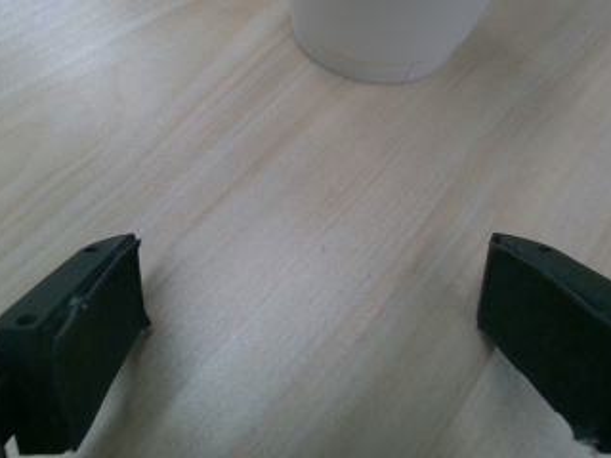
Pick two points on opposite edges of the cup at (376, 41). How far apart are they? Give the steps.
Actual span ~ 5.1 cm
Edges: (298, 41), (461, 41)
Span in pixels = 461 - 298 = 163 px
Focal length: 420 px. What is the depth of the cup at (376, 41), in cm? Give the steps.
Distance from the camera = focal length * actual span / span in pixels = 420 * 5.1 / 163 = 13.1 cm
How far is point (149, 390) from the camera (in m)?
0.098
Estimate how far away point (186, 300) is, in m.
0.107
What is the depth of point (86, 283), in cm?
7.1
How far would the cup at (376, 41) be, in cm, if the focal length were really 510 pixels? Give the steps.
Distance from the camera = focal length * actual span / span in pixels = 510 * 5.1 / 163 = 16.0 cm
